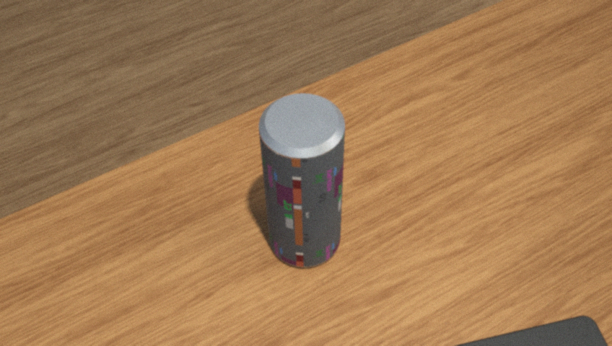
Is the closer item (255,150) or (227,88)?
(255,150)

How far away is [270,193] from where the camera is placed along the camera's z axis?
19.38 inches

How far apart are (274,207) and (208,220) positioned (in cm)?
9.5

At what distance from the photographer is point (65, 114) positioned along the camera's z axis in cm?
161.4

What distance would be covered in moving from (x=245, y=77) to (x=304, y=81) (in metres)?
0.131

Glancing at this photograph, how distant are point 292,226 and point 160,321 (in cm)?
11.6

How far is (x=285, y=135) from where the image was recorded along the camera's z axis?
452 millimetres

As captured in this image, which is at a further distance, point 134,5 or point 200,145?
point 134,5

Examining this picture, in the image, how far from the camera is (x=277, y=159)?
0.454 m

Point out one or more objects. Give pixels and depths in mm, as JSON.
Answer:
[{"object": "can", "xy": [303, 177], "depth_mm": 461}]

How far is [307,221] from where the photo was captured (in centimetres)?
49.9

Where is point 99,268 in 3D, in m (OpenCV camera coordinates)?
(-0.151, 0.070, 0.552)

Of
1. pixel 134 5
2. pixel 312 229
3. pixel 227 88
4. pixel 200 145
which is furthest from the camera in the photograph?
pixel 134 5

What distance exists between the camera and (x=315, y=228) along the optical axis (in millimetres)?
507

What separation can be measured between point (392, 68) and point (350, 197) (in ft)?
0.490

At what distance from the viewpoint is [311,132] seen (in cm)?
45.2

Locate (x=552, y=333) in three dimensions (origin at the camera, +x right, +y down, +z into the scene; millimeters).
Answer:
(165, 107, 502)

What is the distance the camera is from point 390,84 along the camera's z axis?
66.3 cm
